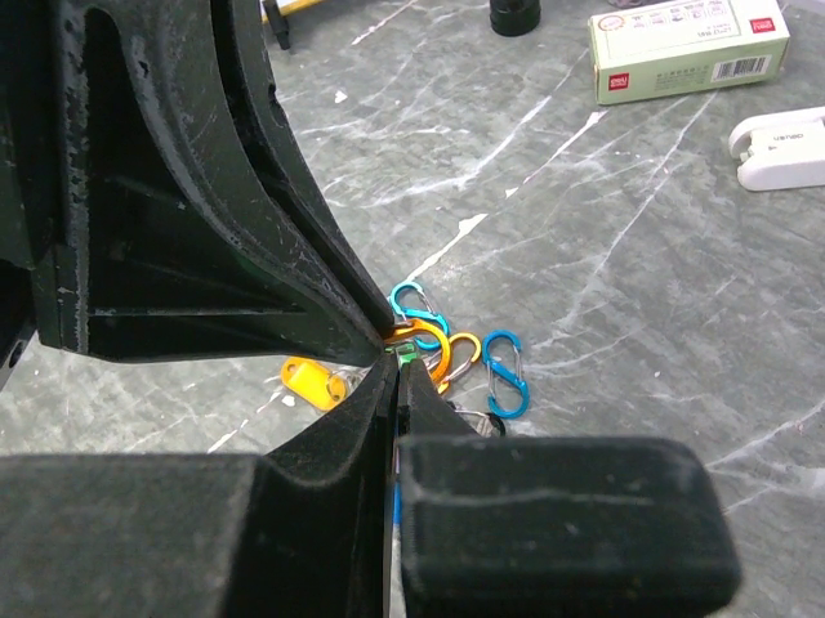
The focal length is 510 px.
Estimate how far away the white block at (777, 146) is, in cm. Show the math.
Actual size ~ 4.4 cm
Edge pixels: (775, 113), (781, 189)
Size in pixels = sqrt((781 - 775)**2 + (189 - 113)**2) = 76 px
Depth = focal length * actual size / size in pixels = 510 * 4.4 / 76 = 29.5 cm
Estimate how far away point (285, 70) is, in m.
0.46
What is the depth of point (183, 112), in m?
0.08
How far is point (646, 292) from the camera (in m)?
0.29
